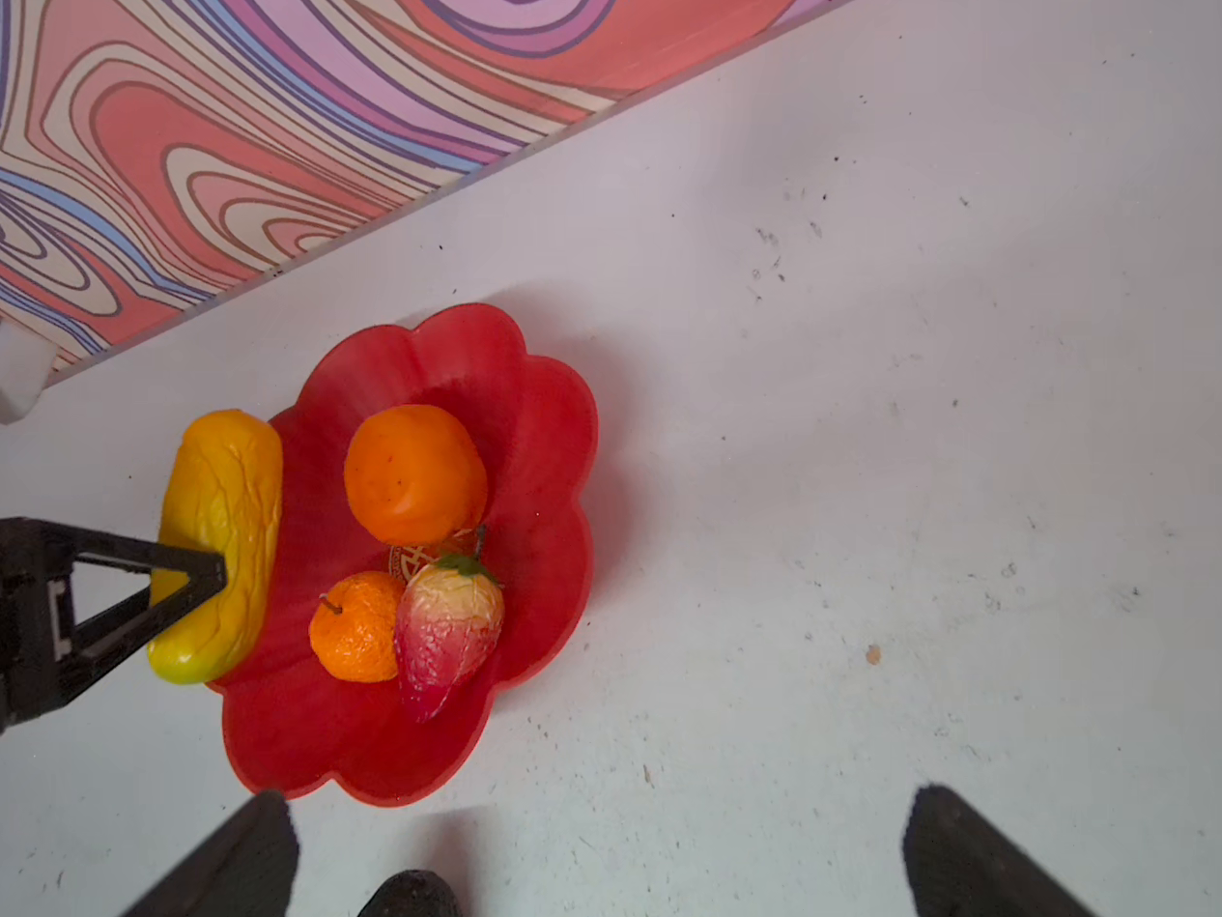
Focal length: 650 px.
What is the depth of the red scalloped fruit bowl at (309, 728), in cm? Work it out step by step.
Physical size: about 24.7 cm
Opposite edges: (365, 801), (475, 305)
Size in pixels = sqrt((475 - 365)^2 + (801 - 305)^2) = 508 px
Depth = focal length * physical size / size in pixels = 650 * 24.7 / 508 = 31.6 cm
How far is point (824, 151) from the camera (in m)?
0.40
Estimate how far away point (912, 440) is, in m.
0.31
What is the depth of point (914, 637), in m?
0.28
